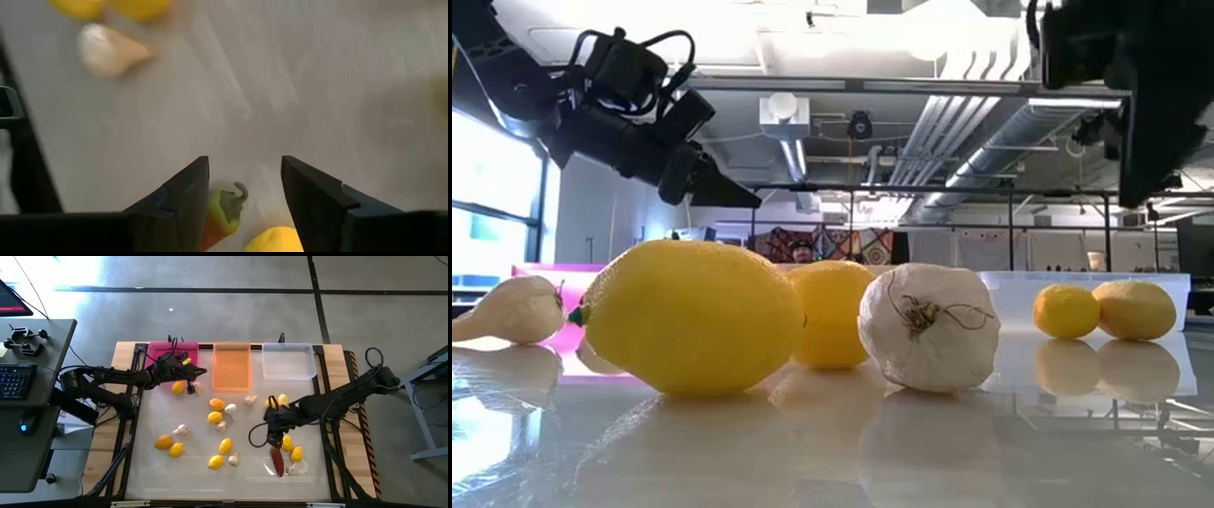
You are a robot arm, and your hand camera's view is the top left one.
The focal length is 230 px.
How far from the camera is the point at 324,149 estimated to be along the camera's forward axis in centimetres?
18.7

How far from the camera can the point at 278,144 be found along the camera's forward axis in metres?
0.197

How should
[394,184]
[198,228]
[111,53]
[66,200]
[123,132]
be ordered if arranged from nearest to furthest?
[198,228]
[394,184]
[111,53]
[123,132]
[66,200]

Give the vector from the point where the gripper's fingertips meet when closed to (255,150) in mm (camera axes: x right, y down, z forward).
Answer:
(14, 3, 93)

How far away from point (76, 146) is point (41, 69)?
0.105 metres

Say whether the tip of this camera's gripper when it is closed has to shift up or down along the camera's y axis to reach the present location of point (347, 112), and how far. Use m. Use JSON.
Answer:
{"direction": "up", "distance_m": 0.029}

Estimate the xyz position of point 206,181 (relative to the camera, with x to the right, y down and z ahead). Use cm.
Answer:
(-0.9, 2.1, 9.0)

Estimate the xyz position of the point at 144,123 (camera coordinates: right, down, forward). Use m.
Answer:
(-0.087, -0.003, 0.234)

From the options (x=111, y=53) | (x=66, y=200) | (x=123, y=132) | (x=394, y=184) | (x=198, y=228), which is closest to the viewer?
(x=198, y=228)

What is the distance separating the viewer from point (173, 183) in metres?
0.075

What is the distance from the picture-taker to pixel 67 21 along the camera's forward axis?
0.257m

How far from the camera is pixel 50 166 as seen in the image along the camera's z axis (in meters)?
0.275

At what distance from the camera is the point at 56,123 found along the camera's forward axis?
0.881 ft

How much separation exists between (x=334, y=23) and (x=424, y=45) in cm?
6.5

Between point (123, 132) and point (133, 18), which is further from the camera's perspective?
point (123, 132)

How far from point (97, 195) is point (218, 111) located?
0.173 meters

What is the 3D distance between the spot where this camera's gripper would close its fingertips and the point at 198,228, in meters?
0.039

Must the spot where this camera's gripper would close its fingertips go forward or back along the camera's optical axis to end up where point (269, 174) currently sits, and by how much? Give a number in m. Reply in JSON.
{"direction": "forward", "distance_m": 0.091}

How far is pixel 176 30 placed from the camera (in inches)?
8.61

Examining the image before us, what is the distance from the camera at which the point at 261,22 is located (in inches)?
7.71

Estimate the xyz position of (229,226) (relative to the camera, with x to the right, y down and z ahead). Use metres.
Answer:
(0.001, 0.085, 0.193)

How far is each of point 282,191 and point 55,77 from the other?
28.5 centimetres

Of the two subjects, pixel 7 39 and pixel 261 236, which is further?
pixel 7 39

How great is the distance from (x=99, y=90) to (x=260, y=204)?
207 mm

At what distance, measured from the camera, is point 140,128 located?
0.236 metres

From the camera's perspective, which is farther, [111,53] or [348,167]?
[111,53]

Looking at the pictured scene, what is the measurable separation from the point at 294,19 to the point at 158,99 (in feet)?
0.476
